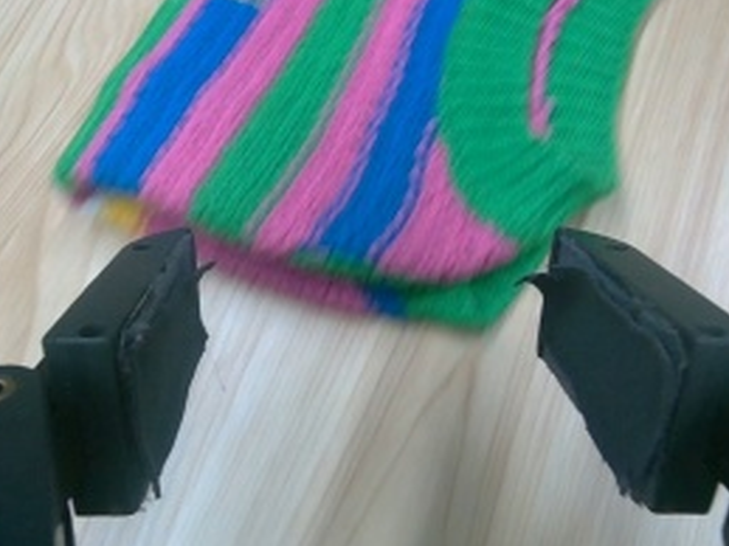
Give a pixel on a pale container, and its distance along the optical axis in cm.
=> I can't answer that: there isn't a pale container in the photo.
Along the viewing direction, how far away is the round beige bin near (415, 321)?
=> The camera can't see the round beige bin from here.
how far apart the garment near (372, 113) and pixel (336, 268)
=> Going straight from the garment near (372, 113) to pixel (336, 268) covers 4.3 cm.
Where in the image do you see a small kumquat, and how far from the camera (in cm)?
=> This photo doesn't show any small kumquat.
